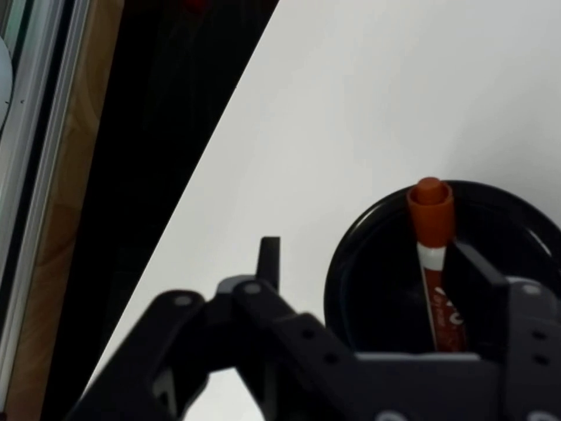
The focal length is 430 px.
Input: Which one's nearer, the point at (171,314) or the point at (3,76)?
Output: The point at (171,314)
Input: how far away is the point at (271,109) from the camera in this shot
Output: About 324 mm
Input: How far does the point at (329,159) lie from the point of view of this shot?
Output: About 300 mm
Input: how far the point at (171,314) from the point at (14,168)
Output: About 255 mm
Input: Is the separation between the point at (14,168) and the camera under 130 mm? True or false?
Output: False
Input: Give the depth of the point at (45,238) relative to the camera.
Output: About 321 mm
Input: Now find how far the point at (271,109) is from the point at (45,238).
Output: About 195 mm
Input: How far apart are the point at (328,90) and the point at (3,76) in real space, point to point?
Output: About 231 mm
